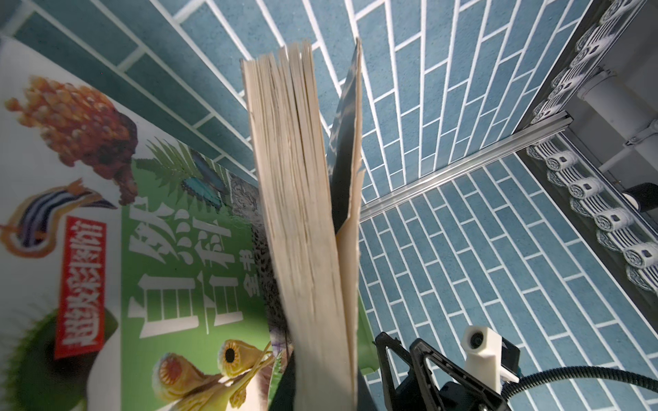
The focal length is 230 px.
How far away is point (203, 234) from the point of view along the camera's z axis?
0.484 feet

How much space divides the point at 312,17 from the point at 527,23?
1.061 ft

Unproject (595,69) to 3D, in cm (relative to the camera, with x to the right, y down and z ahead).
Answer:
(54.6, -29.1, 46.1)

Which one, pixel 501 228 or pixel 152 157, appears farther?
pixel 501 228

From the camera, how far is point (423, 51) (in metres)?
0.32

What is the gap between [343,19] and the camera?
0.26m

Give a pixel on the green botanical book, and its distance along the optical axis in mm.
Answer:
[178, 249], 126 mm

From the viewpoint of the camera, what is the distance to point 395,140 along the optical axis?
0.48m

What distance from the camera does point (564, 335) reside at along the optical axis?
48.3 centimetres

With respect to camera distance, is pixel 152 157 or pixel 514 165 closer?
pixel 152 157

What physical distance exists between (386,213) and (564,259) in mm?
407

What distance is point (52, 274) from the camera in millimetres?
78

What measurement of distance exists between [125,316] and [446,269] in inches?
25.86

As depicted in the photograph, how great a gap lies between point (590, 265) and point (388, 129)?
518 mm

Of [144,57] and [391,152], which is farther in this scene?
[391,152]

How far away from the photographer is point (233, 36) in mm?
245

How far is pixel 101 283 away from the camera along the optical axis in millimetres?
89

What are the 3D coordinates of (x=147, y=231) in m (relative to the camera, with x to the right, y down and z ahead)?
(-0.085, 0.003, 0.114)
